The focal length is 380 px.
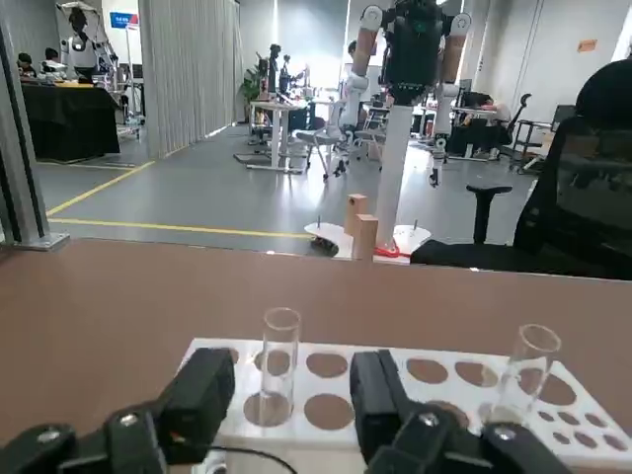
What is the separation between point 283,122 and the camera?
15.922ft

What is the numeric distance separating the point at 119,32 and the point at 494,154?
633.9cm

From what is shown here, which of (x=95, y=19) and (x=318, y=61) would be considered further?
(x=318, y=61)

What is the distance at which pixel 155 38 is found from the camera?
416.1cm

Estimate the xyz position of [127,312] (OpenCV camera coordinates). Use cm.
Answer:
(-20.2, 7.6, 40.1)

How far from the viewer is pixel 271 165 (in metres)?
4.498

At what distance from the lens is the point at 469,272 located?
55.7cm

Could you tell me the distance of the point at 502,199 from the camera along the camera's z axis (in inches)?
159.09

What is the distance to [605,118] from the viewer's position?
129.9 cm

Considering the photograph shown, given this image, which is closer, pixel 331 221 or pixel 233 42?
pixel 331 221

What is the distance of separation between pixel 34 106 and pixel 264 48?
3.873 metres

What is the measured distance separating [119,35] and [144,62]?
8.768 feet

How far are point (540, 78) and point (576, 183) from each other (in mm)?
5653

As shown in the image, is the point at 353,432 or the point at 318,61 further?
the point at 318,61

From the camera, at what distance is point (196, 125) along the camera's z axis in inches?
222.97

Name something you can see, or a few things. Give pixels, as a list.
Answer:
- upright clear test tube [278, 360]

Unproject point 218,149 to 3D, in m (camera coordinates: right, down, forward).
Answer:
(-1.392, -1.269, 5.291)

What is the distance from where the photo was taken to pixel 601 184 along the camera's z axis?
1.305m
